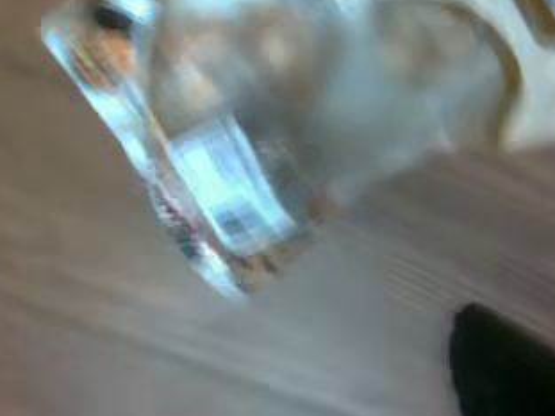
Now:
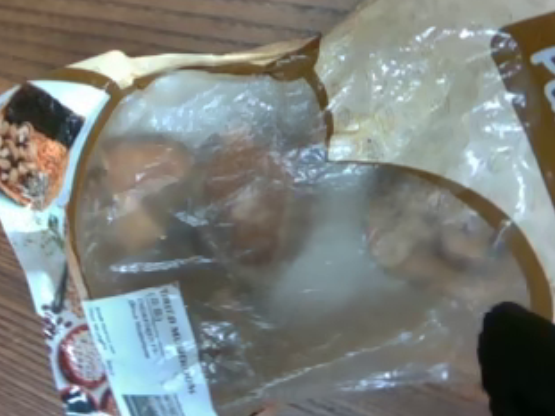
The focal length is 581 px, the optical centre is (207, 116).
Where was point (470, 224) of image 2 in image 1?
[452, 27]
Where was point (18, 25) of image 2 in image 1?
out of view
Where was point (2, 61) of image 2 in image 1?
out of view
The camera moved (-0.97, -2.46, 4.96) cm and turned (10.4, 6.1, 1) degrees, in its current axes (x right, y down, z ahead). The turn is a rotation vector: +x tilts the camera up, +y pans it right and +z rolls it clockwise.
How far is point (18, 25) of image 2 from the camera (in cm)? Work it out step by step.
Same point in image 1: out of view, so can't triangulate
Depth ~ 22.2 cm
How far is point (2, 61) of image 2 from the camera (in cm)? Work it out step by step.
Same point in image 1: out of view, so can't triangulate
Depth ~ 22.5 cm
